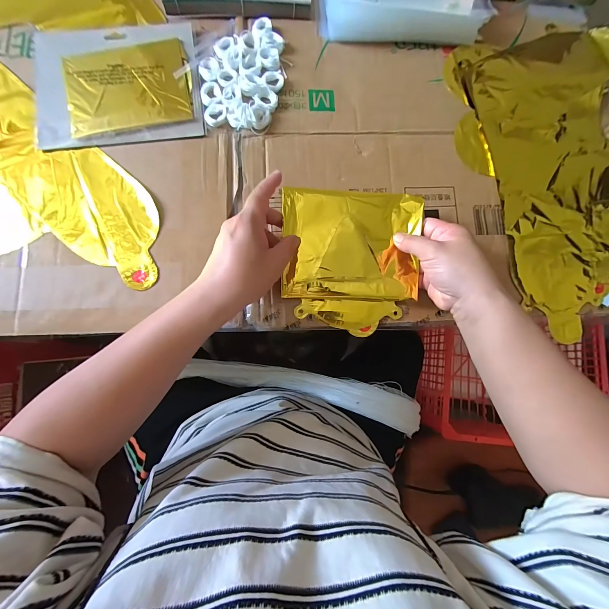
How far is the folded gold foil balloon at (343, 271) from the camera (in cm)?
32.4
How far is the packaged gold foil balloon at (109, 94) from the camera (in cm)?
35.3
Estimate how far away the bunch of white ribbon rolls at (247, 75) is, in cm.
35.9
